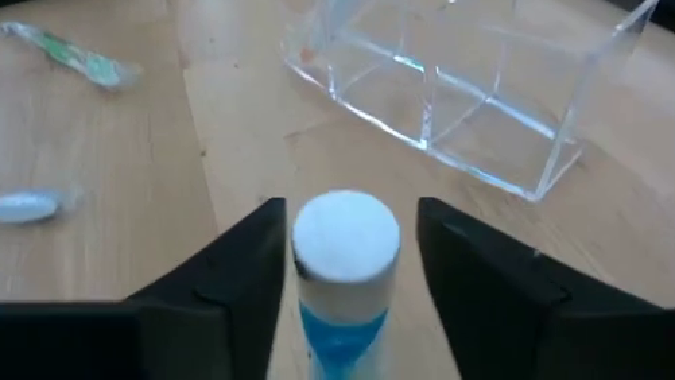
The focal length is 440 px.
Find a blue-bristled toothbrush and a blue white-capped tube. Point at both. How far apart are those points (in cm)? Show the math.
Blue-bristled toothbrush: at (24, 206), depth ≈ 21.8 cm
Blue white-capped tube: at (344, 229), depth ≈ 8.9 cm
Gap in the image plane ≈ 15.2 cm
Depth gap = 21.8 - 8.9 = 12.9 cm
Straight-line distance = √(gap in the image plane² + depth gap²) = √(15.2² + 12.9²) = 19.9 cm
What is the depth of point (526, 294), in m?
0.061
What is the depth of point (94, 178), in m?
0.238
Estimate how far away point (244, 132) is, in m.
0.252
